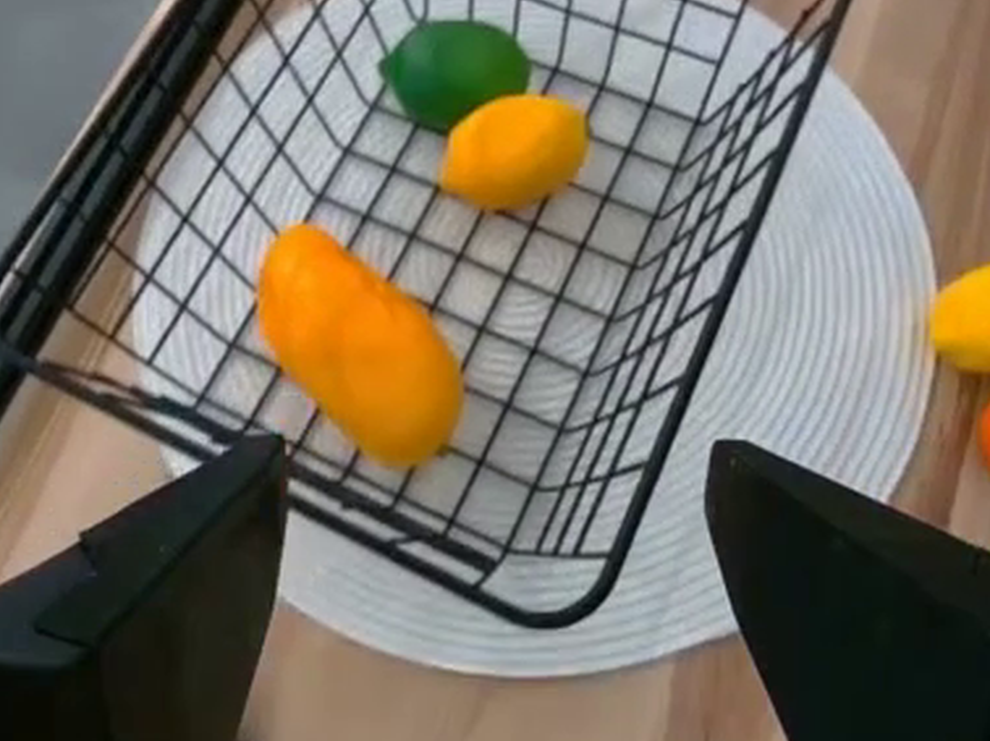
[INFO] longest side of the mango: 111 mm
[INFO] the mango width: 57 mm
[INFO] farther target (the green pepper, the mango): the green pepper
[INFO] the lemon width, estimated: 62 mm
